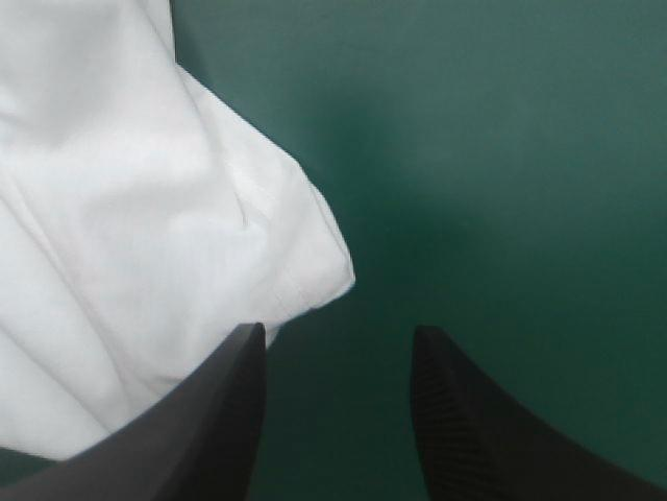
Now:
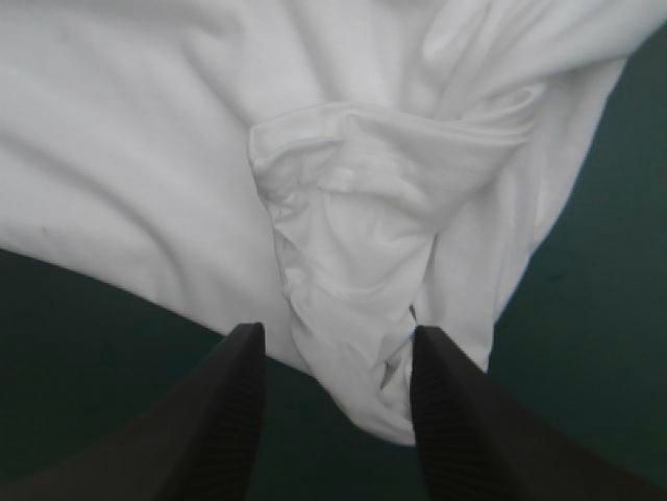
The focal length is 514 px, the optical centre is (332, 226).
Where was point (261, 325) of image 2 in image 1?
on the gripper
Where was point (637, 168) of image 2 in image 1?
[229, 34]
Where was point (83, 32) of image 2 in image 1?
out of view
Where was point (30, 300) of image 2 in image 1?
out of view
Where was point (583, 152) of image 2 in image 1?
[157, 33]
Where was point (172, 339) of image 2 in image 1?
out of view
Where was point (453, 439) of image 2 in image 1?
on the gripper
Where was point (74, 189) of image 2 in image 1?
out of view
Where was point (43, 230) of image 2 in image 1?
out of view
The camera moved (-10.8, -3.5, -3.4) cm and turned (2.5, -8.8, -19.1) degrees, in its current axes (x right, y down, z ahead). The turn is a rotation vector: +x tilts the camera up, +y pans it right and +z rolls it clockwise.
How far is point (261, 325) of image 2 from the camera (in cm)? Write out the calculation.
In image 1: it moves with the camera, so can't triangulate
Depth by eye ≈ 11.8 cm
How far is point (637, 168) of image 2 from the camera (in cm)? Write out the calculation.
In image 1: (229, 34)
Lens distortion: small
Corrected for the turn = (229, 34) rotated by (-2.5, 8.8, 19.1) degrees = (372, 51)
Disparity in x = 372 − 637 = -265 px
Pixels from centre = 372 − 332 = 40 px
Depth = (focal length × move right − pixels from centre × move ahead) ÷ disparity = (514 × (-10.8) − 40 × (-3.4)) ÷ (-265) = (-5551.2 − (-136)) ÷ (-265) = -5415.2 ÷ (-265) = 20.4 cm
